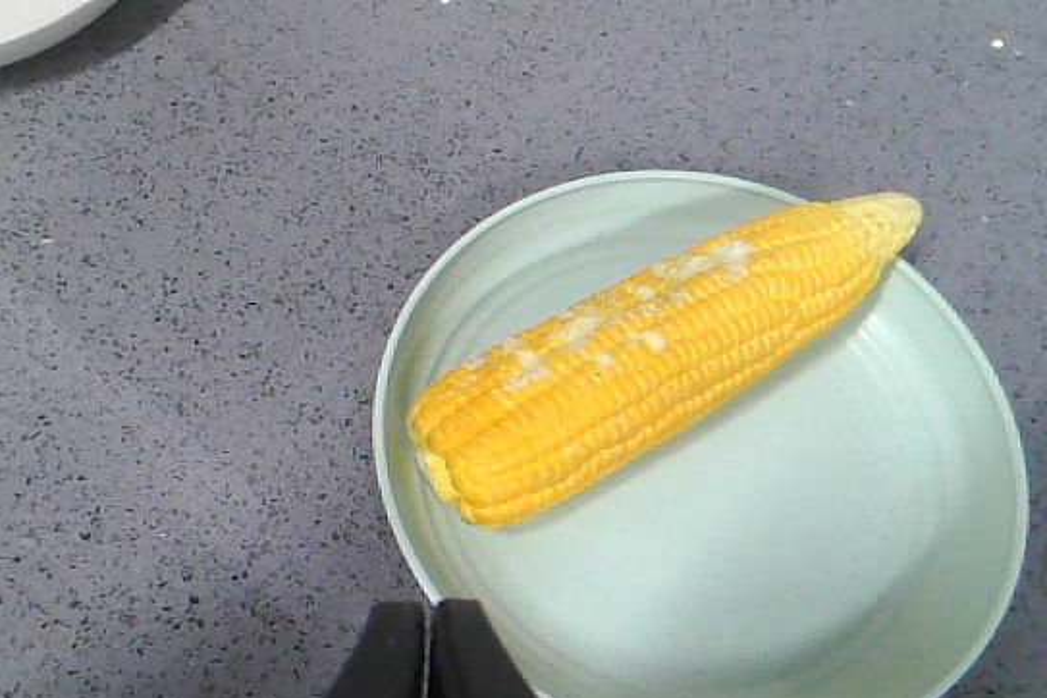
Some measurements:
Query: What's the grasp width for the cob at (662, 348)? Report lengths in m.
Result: 0.046 m
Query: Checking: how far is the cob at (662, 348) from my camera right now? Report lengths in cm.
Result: 27.1 cm
